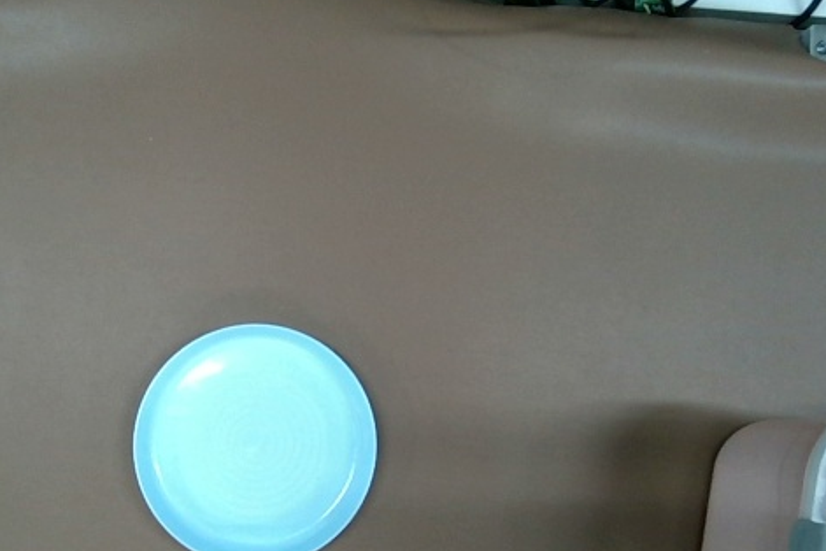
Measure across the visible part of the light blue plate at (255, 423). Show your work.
Actual size ≈ 18.6 cm
Opposite edges: (134, 445), (376, 445)
Apparent size = 376 − 134 = 242 px
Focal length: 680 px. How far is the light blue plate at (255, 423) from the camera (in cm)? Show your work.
Depth = focal length × actual size / apparent size = 680 × 18.6 / 242 = 52.3 cm
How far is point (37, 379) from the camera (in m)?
0.534
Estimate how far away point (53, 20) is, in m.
0.548
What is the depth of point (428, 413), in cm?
54.5
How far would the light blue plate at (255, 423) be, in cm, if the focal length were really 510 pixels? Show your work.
Depth = focal length × actual size / apparent size = 510 × 18.6 / 242 = 39.2 cm
